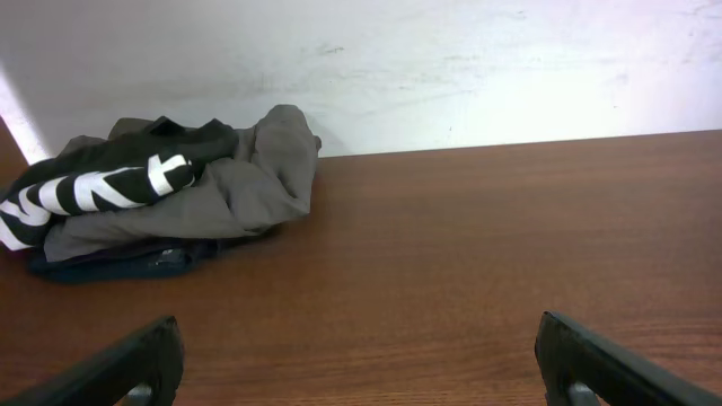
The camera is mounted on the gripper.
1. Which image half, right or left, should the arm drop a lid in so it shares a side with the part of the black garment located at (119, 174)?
left
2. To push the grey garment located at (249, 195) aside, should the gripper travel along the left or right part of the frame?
left
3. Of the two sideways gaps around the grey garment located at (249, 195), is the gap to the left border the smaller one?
yes
